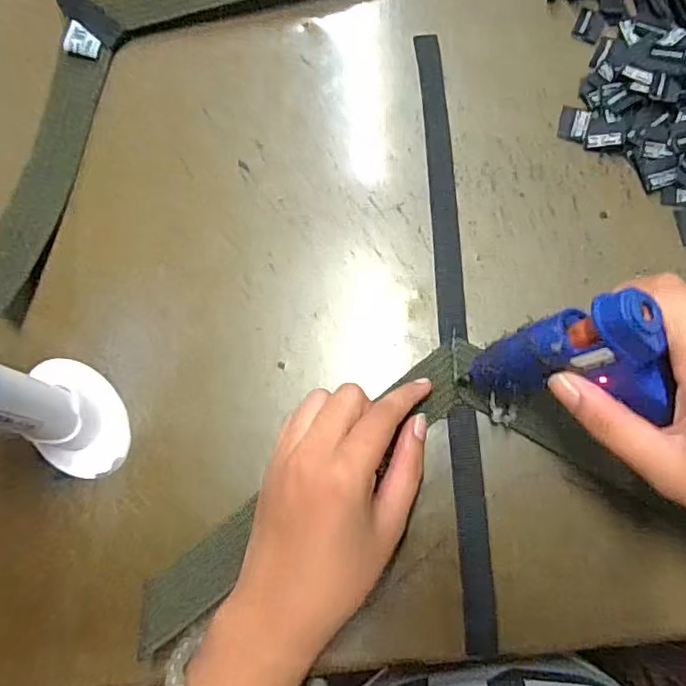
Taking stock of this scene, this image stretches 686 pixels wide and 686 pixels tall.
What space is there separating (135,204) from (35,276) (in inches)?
2.73

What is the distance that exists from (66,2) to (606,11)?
36.4 centimetres

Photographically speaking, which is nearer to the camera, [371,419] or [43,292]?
[371,419]

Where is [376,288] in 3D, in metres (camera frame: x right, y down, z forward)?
(0.022, -0.034, 0.345)

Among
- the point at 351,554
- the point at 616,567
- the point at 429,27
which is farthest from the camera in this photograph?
the point at 429,27

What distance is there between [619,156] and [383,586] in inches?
11.64

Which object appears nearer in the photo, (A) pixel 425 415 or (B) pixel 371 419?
(B) pixel 371 419

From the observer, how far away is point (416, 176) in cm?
35.6

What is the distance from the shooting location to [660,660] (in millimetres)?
386

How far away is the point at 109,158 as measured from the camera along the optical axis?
1.230ft

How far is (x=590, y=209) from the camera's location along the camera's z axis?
0.342m

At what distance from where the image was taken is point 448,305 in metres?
0.337

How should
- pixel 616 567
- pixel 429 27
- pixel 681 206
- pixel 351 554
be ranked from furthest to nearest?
pixel 429 27
pixel 681 206
pixel 616 567
pixel 351 554

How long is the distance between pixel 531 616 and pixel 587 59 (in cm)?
34.9

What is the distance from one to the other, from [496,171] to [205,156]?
0.186m

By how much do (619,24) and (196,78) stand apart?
0.290m

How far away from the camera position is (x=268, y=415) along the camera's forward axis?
336 millimetres

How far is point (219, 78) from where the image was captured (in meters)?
0.380

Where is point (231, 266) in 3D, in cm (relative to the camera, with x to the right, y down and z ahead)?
(-6.5, -4.8, 35.5)

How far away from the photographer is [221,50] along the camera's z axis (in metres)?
0.385

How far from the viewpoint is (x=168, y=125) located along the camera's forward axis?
377 millimetres

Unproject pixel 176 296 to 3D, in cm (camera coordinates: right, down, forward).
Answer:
(-9.7, -2.9, 35.2)

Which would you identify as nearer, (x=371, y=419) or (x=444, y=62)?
(x=371, y=419)
